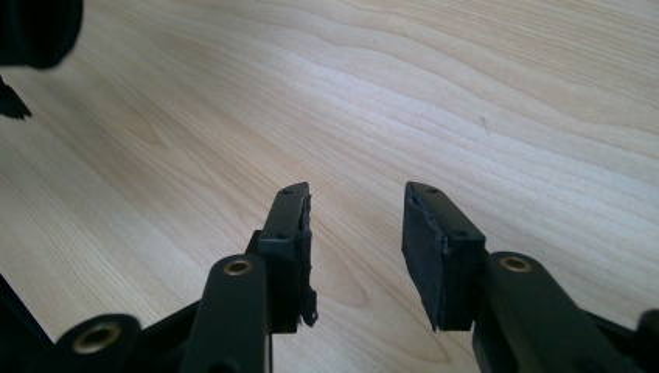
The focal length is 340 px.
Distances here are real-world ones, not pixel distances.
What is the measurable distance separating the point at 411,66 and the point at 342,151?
6.0cm

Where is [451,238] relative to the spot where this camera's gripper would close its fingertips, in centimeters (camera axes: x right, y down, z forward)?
(1.7, 0.4, -4.2)

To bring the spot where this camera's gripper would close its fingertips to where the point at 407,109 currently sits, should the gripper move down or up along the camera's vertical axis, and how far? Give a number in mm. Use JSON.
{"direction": "up", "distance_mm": 46}

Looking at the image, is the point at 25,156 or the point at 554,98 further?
the point at 25,156

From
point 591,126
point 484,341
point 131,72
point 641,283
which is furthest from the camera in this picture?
point 131,72

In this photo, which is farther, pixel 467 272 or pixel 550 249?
pixel 550 249

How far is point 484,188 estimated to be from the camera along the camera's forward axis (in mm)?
154

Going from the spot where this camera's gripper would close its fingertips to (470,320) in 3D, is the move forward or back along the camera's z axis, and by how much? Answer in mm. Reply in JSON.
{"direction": "back", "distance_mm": 39}

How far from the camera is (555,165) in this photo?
150 millimetres

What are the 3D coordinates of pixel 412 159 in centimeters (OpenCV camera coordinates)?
(4.1, -1.3, 16.6)

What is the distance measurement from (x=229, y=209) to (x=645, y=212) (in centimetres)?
18.8

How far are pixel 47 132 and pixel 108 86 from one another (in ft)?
0.177

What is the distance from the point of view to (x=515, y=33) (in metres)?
0.173

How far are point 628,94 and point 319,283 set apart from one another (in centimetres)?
16.5

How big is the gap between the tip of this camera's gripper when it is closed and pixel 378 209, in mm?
52

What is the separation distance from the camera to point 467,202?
15.4 centimetres

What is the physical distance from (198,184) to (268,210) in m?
0.047

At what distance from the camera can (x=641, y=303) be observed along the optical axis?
0.129 m

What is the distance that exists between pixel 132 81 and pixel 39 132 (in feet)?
0.257

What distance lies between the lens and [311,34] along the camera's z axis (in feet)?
0.668

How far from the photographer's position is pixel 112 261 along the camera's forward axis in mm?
189

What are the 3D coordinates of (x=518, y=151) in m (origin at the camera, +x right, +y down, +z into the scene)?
(0.087, -0.016, 0.155)

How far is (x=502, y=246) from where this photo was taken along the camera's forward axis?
0.145 metres

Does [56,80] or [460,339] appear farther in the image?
[56,80]

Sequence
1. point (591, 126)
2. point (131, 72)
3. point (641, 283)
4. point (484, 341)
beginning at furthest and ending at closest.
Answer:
point (131, 72), point (591, 126), point (641, 283), point (484, 341)

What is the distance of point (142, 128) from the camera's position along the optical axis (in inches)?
8.43

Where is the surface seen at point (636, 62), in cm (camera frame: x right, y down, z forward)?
(14.1, -5.7, 15.4)
